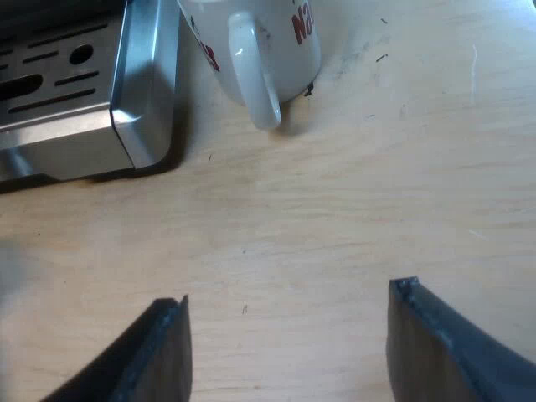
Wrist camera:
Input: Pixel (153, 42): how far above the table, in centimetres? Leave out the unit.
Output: 5.2
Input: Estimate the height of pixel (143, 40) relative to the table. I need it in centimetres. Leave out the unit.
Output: 5.4
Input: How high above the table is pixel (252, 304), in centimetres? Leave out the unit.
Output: 0.0
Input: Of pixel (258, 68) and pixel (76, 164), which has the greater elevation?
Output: pixel (258, 68)
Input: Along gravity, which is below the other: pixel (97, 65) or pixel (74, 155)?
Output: pixel (74, 155)
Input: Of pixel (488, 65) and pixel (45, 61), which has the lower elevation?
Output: pixel (488, 65)
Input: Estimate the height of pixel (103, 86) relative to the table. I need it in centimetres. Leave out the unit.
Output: 5.8
